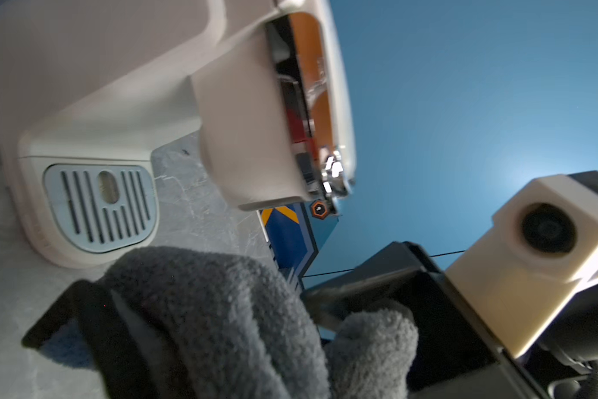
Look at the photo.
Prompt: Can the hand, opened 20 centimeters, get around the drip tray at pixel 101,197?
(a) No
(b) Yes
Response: b

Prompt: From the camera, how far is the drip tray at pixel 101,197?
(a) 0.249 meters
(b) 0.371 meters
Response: a

